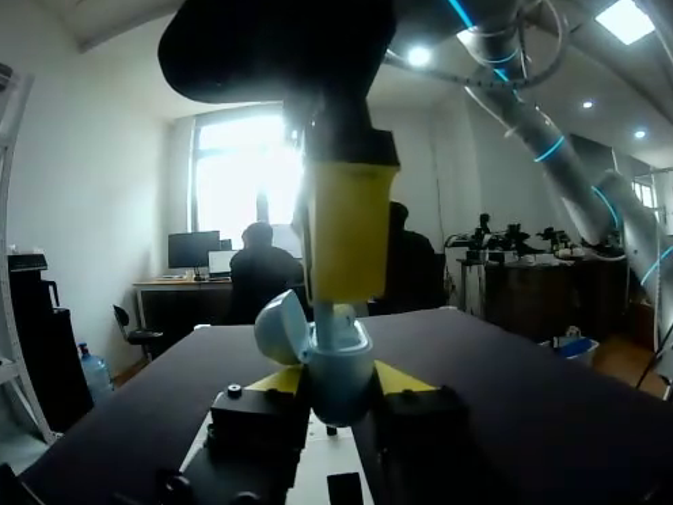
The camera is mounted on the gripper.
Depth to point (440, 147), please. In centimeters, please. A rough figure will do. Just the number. 304
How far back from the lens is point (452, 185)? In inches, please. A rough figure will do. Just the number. 119
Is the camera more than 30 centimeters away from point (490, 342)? yes
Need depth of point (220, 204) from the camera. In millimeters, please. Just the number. 2770
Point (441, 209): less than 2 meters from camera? no
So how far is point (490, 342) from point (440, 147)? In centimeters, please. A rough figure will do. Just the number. 310
